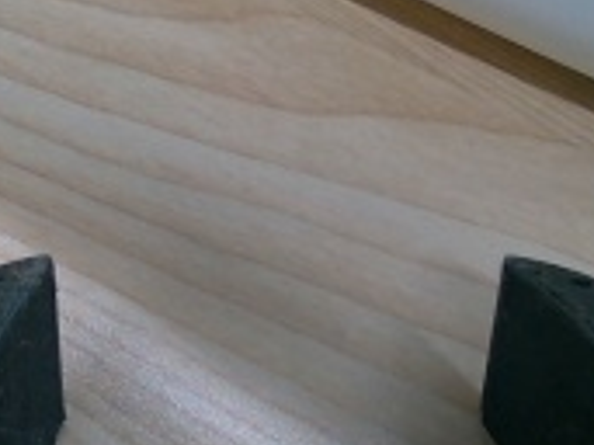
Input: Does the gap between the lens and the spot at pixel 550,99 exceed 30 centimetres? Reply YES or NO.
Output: NO
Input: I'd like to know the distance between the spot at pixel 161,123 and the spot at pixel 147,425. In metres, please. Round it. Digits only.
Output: 0.05
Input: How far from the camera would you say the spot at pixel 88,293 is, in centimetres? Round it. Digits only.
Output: 11
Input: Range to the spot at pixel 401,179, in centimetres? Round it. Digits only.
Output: 13
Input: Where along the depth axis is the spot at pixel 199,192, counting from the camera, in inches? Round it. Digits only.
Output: 5
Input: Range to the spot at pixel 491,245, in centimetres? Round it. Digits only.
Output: 12
